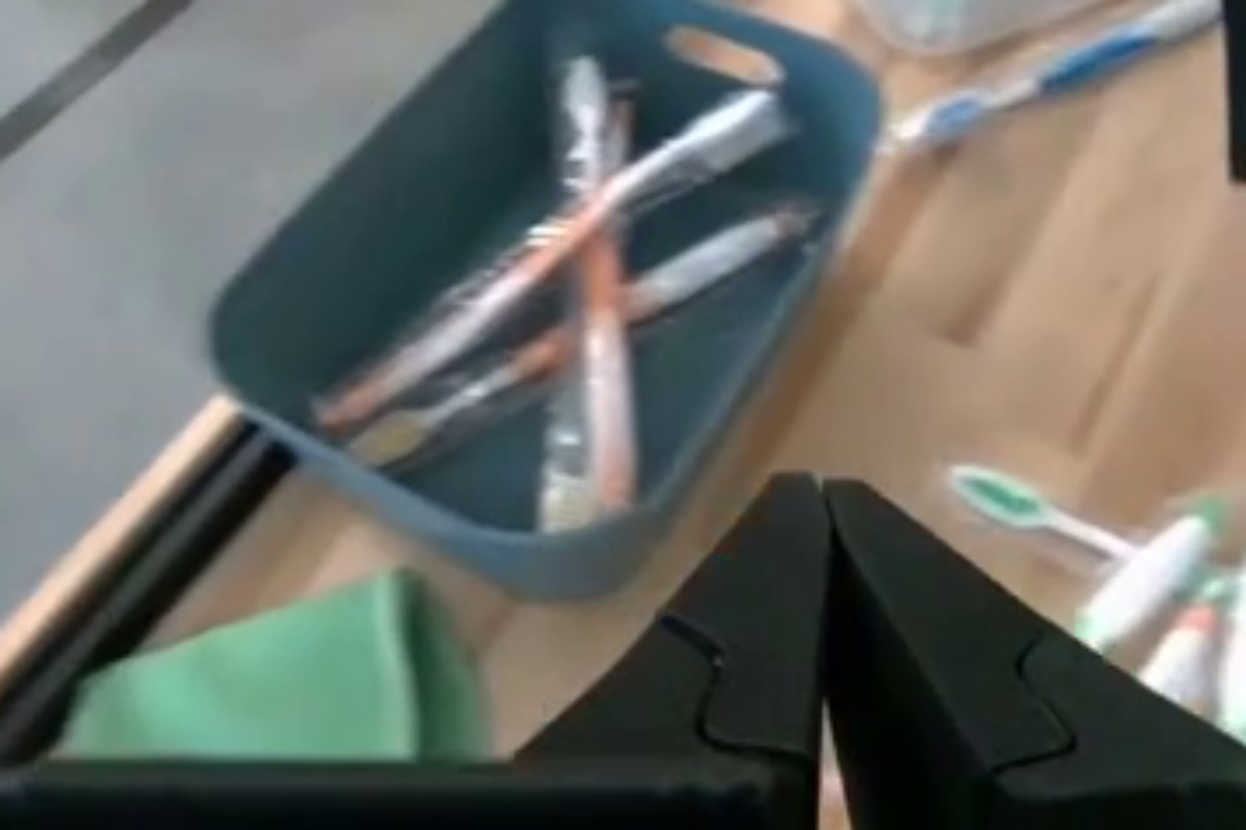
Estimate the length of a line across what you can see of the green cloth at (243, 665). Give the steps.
True span ≈ 10.4 cm
Edge pixels: (113, 665), (470, 665)
Span in pixels = 470 − 113 = 357 px
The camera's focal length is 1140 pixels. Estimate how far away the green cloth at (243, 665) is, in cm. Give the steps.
Depth = focal length × true span ÷ span in pixels = 1140 × 10.4 ÷ 357 = 33.2 cm
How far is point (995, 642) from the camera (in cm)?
7.2
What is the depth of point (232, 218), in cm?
157.3
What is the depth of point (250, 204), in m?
1.59
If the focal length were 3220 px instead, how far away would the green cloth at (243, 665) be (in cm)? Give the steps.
Depth = focal length × true span ÷ span in pixels = 3220 × 10.4 ÷ 357 = 93.8 cm
